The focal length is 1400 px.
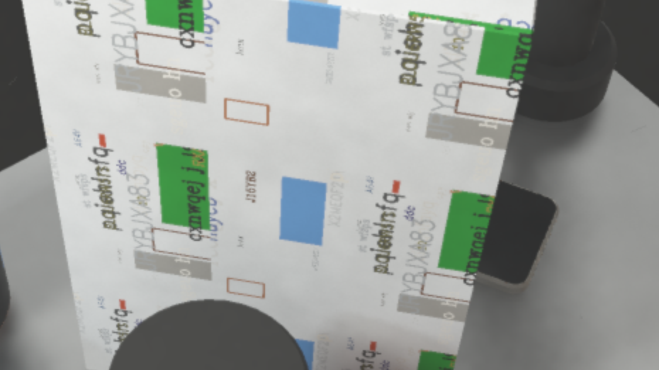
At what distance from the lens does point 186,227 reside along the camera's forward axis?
2.023 ft

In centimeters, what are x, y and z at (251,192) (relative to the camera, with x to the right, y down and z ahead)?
(-3.3, 0.3, 58.9)

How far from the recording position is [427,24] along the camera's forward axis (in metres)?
0.50

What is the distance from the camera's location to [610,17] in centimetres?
180.4

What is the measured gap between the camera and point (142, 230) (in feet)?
2.05

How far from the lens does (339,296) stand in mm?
639

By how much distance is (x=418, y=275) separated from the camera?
2.023ft

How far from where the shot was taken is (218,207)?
60.2 centimetres

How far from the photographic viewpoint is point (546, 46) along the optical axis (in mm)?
824

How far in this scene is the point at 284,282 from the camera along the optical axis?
63.8cm
